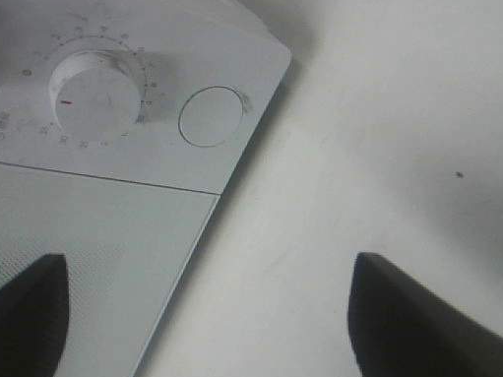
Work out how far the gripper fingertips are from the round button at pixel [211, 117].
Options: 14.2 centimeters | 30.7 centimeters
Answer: 14.2 centimeters
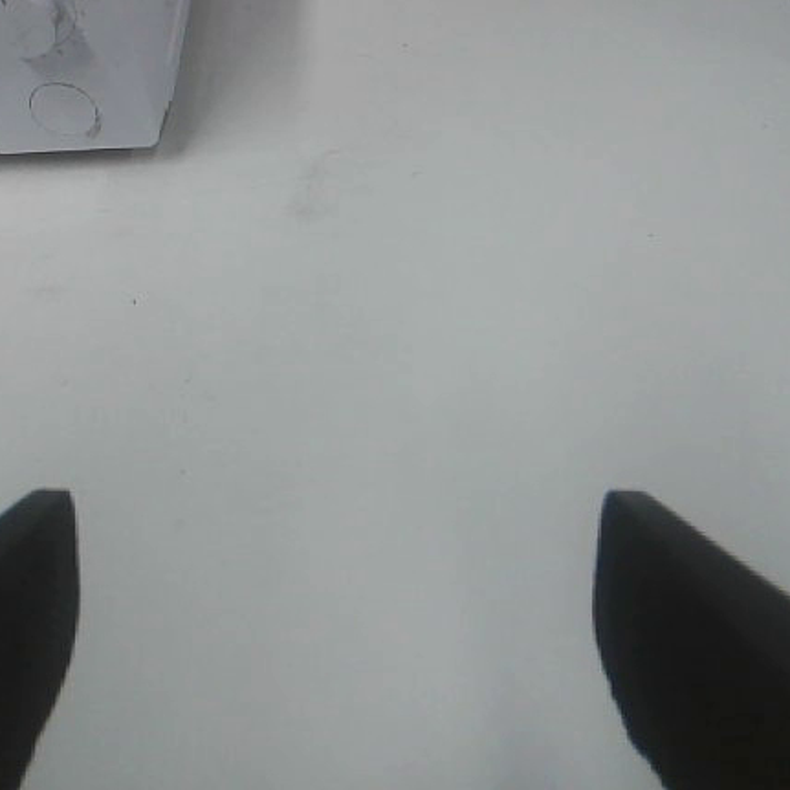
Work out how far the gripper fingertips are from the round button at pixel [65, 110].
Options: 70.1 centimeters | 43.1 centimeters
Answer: 43.1 centimeters
